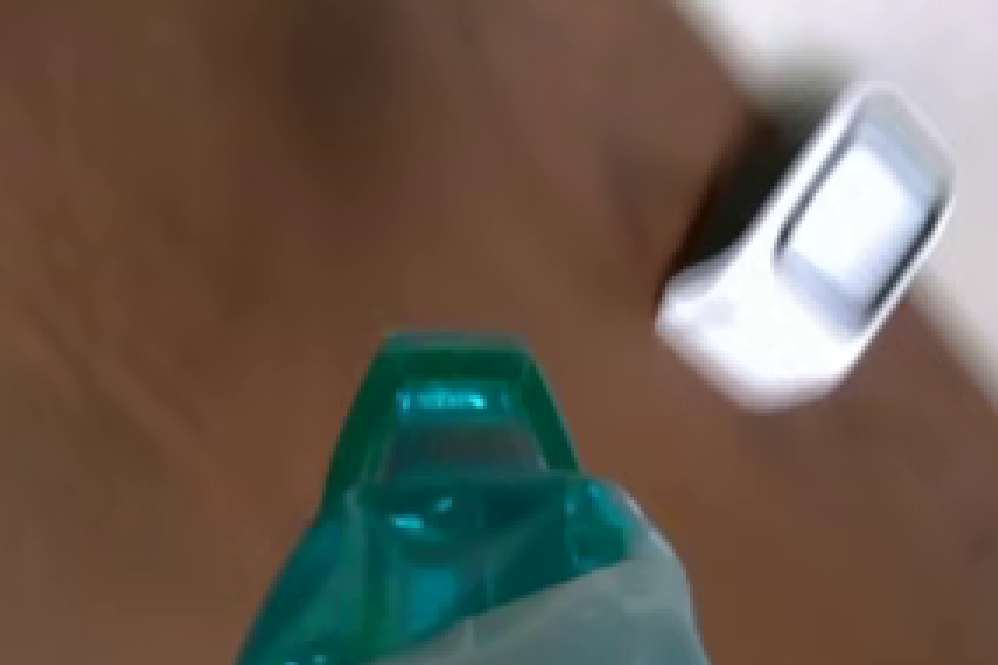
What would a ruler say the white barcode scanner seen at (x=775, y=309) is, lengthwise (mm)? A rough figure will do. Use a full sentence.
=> Based on the photo, the length of the white barcode scanner seen at (x=775, y=309) is estimated at 152 millimetres.
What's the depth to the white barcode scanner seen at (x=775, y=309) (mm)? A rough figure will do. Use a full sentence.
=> The depth of the white barcode scanner seen at (x=775, y=309) is 512 millimetres.
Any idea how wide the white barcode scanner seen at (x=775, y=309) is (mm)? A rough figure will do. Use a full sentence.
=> Measured across, the white barcode scanner seen at (x=775, y=309) comes to 104 millimetres.
